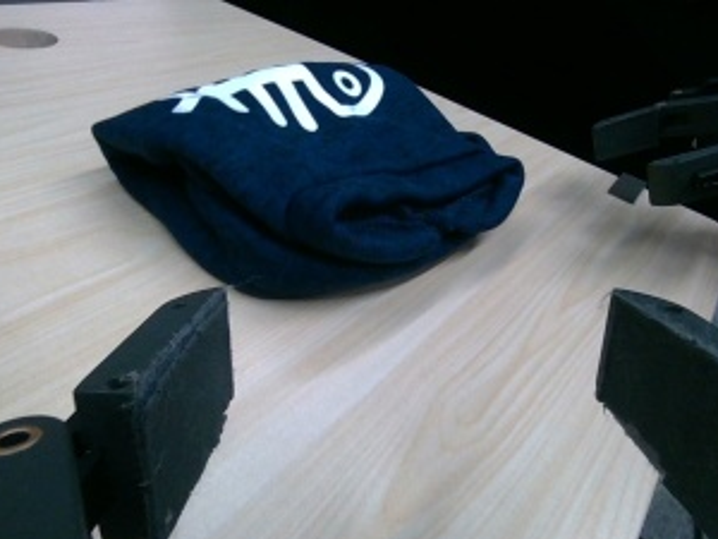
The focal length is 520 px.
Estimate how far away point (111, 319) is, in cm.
20.9
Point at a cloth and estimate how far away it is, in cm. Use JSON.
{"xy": [302, 168], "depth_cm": 23.0}
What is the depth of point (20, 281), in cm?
21.5
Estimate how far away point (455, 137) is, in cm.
33.3
